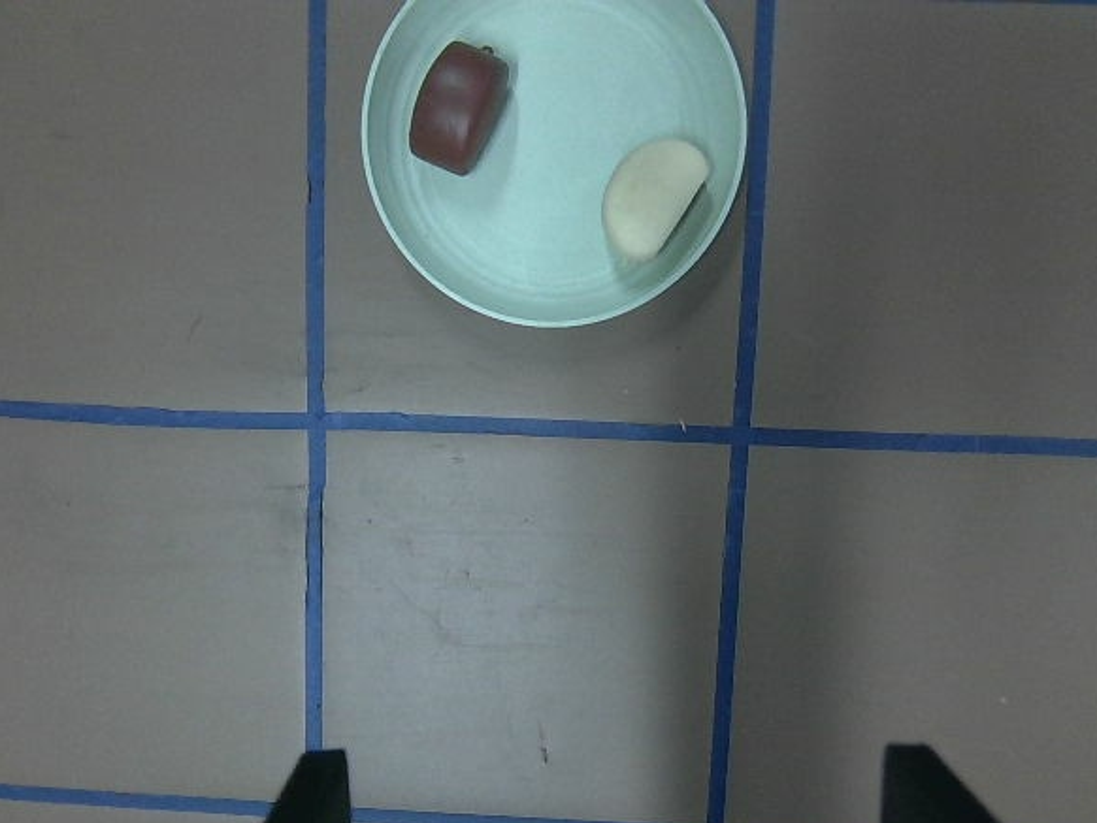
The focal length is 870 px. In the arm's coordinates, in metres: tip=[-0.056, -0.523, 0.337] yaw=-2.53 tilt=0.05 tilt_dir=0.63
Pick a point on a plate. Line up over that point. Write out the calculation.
Plate: pixel (609, 76)
Going straight down, the gripper lands at: (595, 492)
Gap right in the image ≈ 0.009 m
Gap up in the image ≈ 0.226 m
Image right, in the arm's axes = (cos(yaw), sin(yaw)) = (cos(-2.53), sin(-2.53)) = (-0.819, -0.574)
Image up, in the arm's axes = (-sin(yaw), cos(yaw)) = (0.574, -0.819)
Move = gap right * image right + gap up * image up = 0.009 * (-0.819, -0.574) + 0.226 * (0.574, -0.819) = (0.122, -0.190) m
New position = tip + move = (-0.056, -0.523) + (0.122, -0.190) = (0.066, -0.713) m
Distance to move = sqrt(0.122^2 + (-0.190)^2) = 0.226 m
Already lined up (within 0.02 m)? 0.226 >= 0.02, so no
